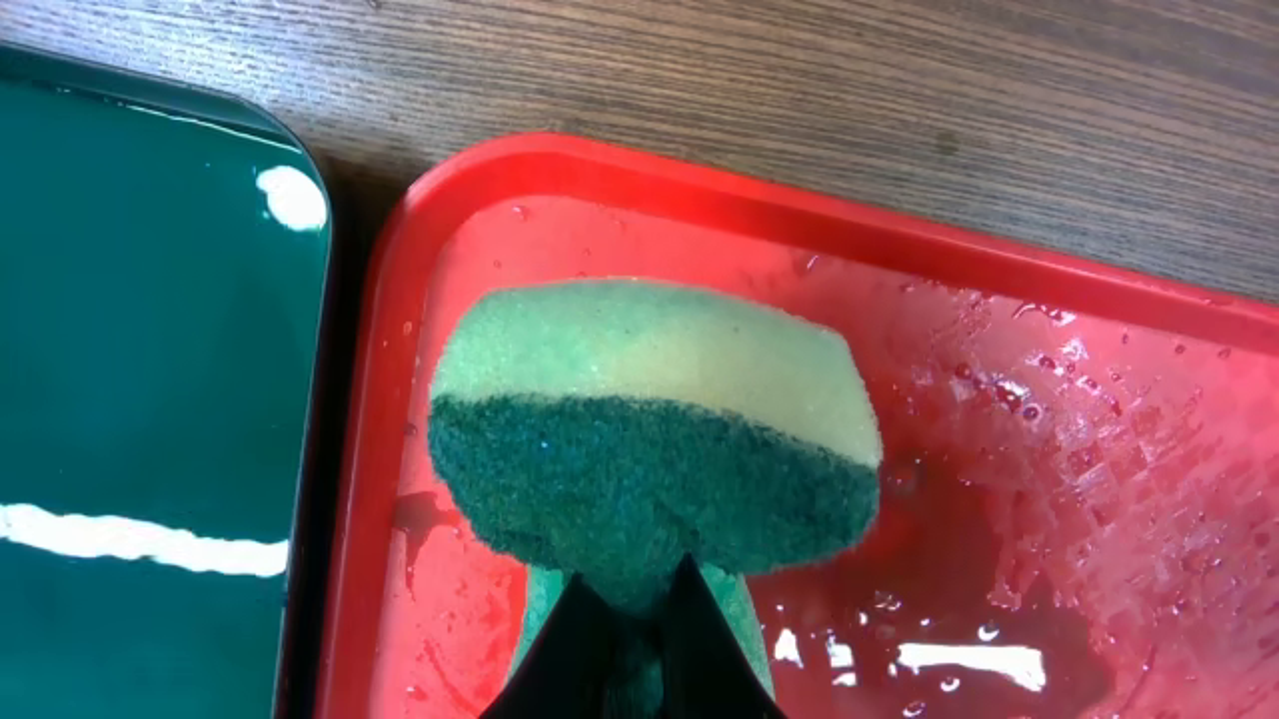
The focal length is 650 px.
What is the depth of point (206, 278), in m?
0.175
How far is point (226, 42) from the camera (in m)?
0.166
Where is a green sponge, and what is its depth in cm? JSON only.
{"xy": [650, 436], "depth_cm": 8.1}
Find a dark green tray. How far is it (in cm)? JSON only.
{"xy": [166, 238], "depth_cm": 17.2}
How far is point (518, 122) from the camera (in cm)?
17.9
